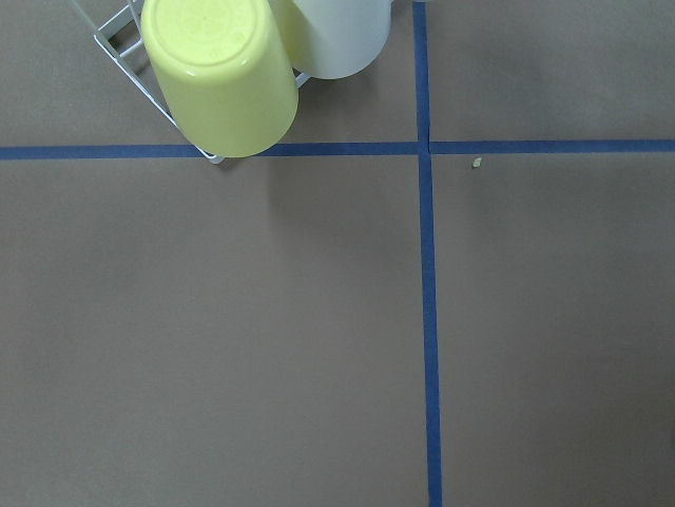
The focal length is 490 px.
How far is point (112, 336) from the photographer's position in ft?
1.147

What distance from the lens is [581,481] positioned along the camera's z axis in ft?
1.136

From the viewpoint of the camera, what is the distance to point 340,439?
1.135ft

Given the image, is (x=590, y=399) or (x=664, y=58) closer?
(x=590, y=399)

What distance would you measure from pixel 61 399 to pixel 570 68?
0.447 meters

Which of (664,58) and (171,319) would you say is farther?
(664,58)

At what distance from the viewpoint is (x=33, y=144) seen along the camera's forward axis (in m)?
0.362

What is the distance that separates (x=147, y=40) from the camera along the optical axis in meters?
0.209

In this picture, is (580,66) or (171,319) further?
(580,66)

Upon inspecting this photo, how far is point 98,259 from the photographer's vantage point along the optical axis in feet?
1.164

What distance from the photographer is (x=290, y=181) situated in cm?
36.3

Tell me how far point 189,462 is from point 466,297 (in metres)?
0.228

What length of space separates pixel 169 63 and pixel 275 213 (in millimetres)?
163

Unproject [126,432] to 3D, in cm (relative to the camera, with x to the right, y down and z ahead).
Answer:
(-14.9, 12.3, 34.4)

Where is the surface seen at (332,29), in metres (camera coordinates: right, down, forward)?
(-0.003, -0.114, 0.246)

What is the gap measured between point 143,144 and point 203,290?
0.387ft

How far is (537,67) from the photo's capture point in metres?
0.374

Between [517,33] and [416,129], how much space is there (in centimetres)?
11.0

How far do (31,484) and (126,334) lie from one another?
0.397ft

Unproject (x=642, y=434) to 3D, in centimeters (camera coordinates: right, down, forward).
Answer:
(21.8, 12.8, 35.0)

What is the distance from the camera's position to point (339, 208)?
1.186 ft
